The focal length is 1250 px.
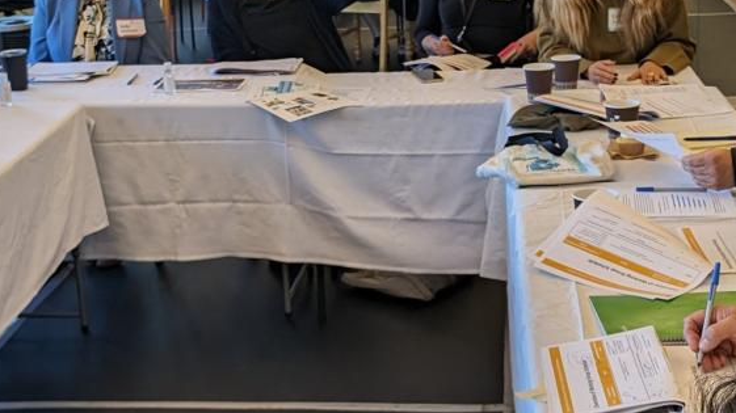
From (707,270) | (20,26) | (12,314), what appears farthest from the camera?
(20,26)

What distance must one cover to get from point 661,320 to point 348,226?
6.77ft

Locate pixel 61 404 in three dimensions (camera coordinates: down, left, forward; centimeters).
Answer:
(54, 84, 343)

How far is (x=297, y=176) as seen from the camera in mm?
3913

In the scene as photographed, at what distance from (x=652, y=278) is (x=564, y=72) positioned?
5.12 ft

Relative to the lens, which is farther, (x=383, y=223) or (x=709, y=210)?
(x=383, y=223)

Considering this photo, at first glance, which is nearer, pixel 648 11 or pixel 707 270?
pixel 707 270

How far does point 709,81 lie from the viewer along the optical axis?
597 centimetres

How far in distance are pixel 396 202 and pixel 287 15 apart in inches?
35.5

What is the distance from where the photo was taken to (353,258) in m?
3.98

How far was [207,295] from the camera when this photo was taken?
4192 millimetres

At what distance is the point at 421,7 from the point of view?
462 centimetres

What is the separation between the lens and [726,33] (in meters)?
6.64

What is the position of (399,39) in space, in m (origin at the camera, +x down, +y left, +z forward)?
(-0.77, -0.15, 5.76)

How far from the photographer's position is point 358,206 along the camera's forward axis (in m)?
3.92

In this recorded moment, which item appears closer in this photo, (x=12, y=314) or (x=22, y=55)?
(x=12, y=314)

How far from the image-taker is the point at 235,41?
440 cm

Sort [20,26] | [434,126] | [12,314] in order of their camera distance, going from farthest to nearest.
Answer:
[20,26]
[434,126]
[12,314]

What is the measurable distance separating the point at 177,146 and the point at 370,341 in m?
0.86

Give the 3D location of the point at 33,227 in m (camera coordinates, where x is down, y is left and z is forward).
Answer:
(0.06, 0.90, 3.34)

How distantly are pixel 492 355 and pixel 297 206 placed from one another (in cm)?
79

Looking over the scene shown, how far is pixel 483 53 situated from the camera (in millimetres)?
4561

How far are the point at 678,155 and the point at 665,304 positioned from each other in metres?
0.92
